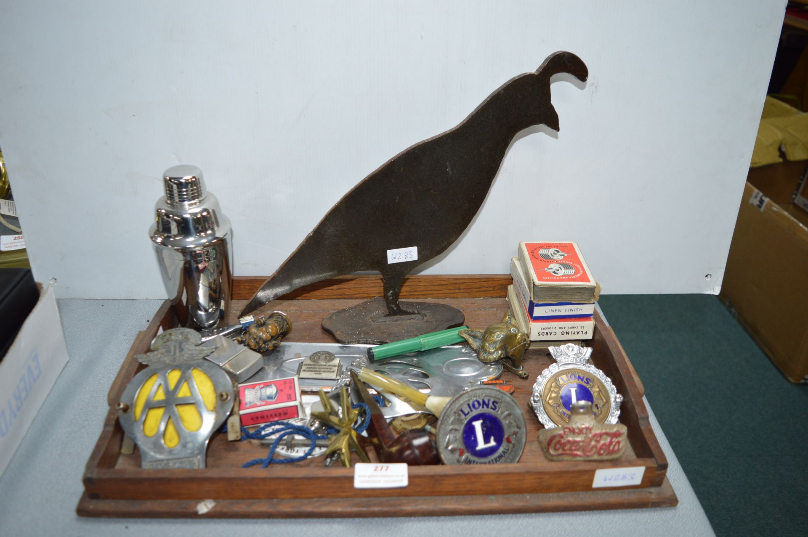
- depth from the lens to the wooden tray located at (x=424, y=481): 27in
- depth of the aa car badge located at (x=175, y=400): 29in
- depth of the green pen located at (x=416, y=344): 33in
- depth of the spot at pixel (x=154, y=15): 32in
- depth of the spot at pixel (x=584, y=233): 38in
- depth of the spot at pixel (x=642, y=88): 35in
